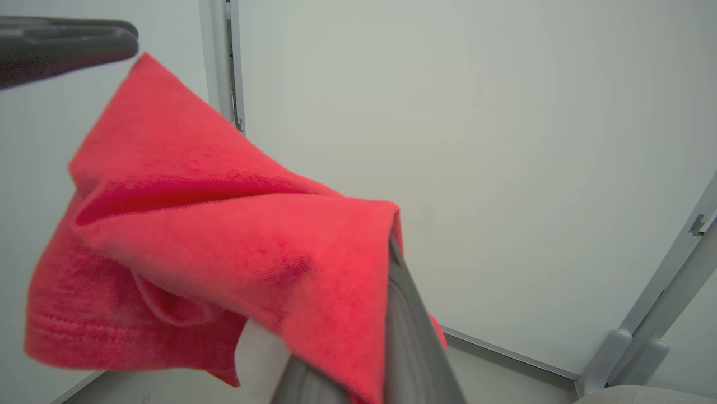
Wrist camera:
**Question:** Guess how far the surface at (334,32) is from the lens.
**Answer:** 55.4 centimeters

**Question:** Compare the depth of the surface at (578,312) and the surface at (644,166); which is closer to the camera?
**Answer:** the surface at (644,166)

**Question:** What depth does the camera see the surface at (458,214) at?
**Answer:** 58.5 centimeters

